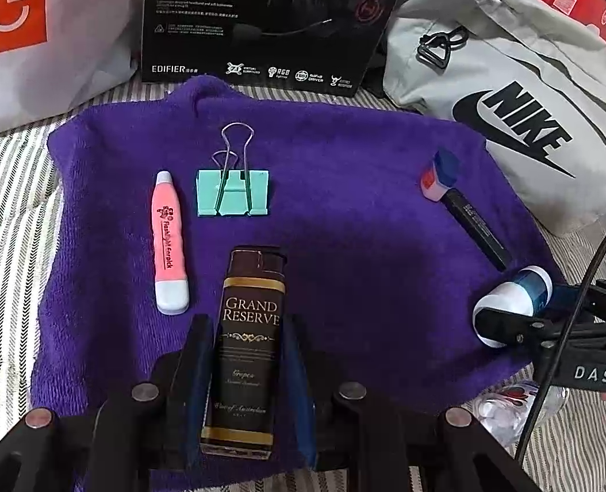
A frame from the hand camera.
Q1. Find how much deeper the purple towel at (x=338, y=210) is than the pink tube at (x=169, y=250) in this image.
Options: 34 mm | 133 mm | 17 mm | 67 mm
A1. 67 mm

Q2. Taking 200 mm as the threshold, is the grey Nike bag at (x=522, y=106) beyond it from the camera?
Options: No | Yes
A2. Yes

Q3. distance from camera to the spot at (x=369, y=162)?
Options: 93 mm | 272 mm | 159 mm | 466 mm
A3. 272 mm

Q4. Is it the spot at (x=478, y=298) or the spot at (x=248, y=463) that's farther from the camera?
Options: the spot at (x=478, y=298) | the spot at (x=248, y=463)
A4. the spot at (x=478, y=298)

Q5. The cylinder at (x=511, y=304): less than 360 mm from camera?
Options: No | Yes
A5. Yes

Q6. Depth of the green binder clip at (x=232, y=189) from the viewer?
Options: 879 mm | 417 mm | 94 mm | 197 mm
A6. 197 mm

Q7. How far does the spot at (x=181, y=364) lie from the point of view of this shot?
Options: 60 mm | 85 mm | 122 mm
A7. 85 mm

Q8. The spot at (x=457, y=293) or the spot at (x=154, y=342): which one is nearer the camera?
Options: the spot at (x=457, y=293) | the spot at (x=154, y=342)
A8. the spot at (x=154, y=342)

